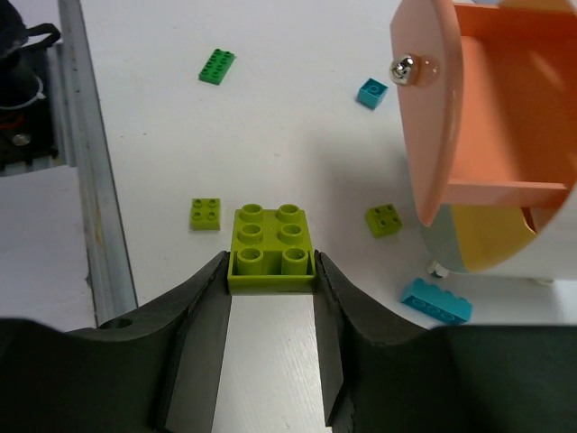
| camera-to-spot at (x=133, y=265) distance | 37.8 centimeters |
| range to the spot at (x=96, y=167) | 43.3 centimeters |
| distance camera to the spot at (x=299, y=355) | 35.0 centimeters |
